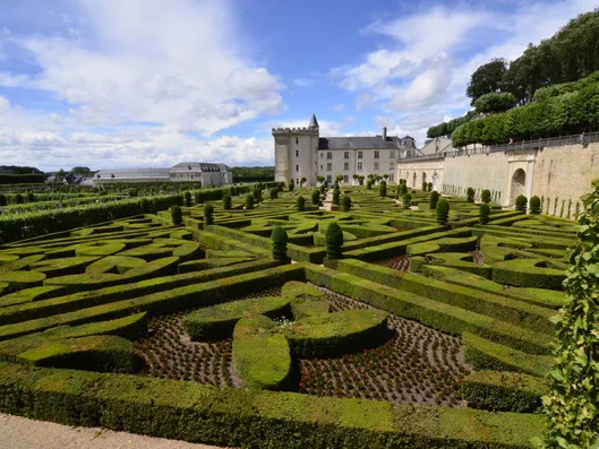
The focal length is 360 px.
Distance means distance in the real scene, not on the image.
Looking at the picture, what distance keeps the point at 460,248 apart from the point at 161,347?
42.3 ft

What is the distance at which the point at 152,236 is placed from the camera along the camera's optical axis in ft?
57.5

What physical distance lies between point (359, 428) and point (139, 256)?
11.4m

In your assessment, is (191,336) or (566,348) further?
(191,336)

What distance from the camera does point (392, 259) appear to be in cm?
1495

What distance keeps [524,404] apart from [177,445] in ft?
17.8

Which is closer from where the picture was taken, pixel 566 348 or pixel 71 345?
pixel 566 348

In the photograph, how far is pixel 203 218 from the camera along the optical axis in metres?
23.3

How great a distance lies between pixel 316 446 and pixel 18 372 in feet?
17.3

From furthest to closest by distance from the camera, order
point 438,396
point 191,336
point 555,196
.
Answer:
point 555,196 → point 191,336 → point 438,396

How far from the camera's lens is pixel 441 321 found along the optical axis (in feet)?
29.4

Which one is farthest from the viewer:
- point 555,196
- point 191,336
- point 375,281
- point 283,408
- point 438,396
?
point 555,196

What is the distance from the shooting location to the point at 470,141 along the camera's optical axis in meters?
42.8

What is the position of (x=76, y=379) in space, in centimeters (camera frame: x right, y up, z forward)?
(-377, -262, 594)

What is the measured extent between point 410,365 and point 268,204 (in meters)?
26.4

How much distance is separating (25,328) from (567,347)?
32.1ft

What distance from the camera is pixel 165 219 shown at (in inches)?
931

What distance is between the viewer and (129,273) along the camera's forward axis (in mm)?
11455

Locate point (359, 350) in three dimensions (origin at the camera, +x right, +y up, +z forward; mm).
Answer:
(1359, -2860, 8148)

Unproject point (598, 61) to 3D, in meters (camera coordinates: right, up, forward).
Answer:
(37.12, 20.27, 45.15)

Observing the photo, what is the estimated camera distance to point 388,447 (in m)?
4.91

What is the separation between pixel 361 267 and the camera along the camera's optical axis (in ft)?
39.6
